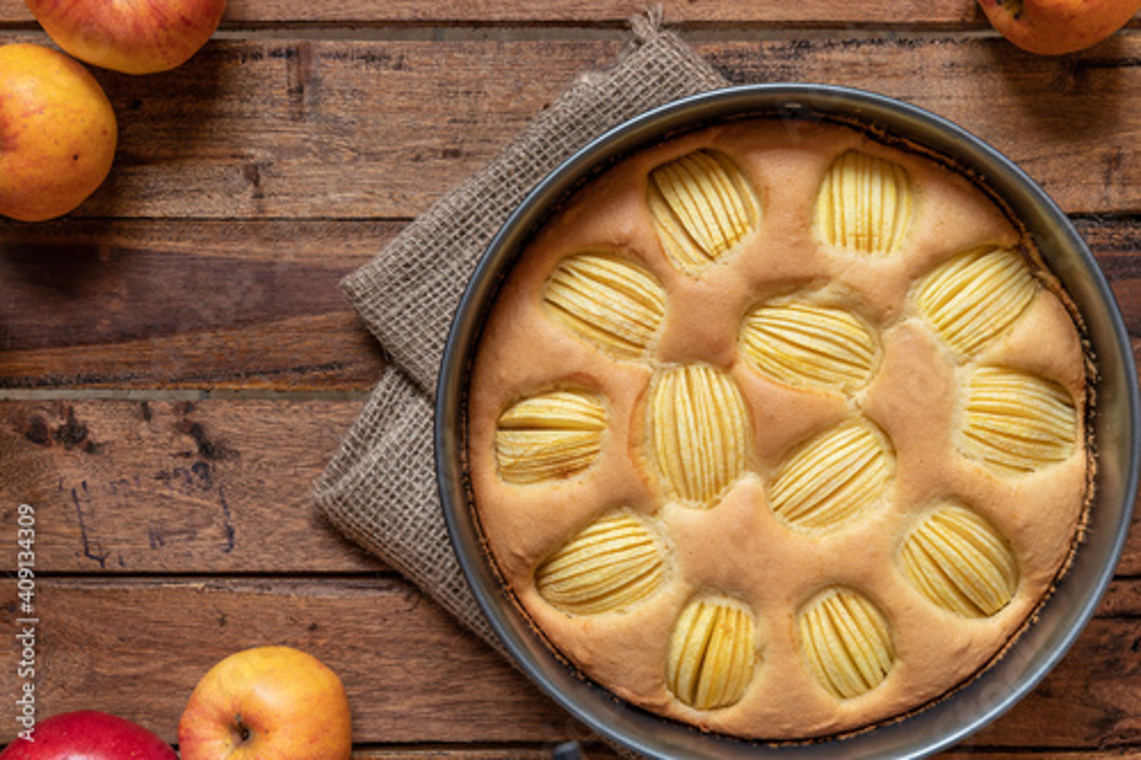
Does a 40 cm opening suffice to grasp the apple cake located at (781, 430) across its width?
yes

